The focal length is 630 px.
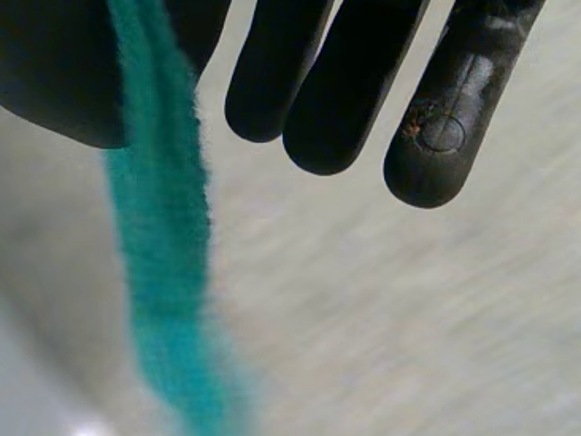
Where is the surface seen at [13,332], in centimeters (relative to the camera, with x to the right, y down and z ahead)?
(-27.2, 11.3, 59.8)

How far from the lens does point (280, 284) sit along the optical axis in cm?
59.2

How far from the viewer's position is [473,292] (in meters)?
0.589

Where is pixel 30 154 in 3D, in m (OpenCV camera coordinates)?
(-0.251, -0.061, 0.584)

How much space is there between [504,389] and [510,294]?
8.8 cm

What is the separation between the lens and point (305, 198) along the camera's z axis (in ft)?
1.918

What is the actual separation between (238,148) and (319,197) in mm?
88

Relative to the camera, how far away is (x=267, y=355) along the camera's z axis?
0.598m

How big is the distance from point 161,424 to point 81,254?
0.181m

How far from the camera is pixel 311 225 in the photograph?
587 mm

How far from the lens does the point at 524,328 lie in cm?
59.1

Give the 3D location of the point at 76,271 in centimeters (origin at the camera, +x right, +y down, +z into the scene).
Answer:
(-20.7, 5.2, 59.3)

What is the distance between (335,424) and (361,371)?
5.6 cm

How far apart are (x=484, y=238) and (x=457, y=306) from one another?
0.219 ft

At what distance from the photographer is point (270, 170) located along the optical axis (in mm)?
583

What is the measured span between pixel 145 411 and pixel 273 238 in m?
0.210

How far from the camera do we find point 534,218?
58.1 centimetres

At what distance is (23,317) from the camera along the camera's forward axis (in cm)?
59.8
